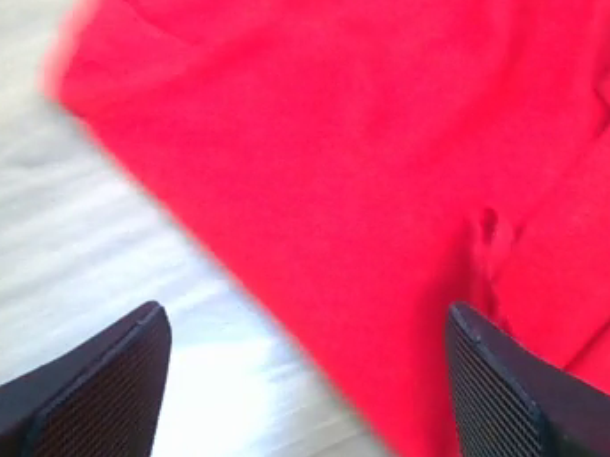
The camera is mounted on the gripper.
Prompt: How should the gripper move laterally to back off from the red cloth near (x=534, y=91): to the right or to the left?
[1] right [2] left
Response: [2]

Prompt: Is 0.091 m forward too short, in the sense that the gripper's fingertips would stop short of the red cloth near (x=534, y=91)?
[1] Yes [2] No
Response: [1]

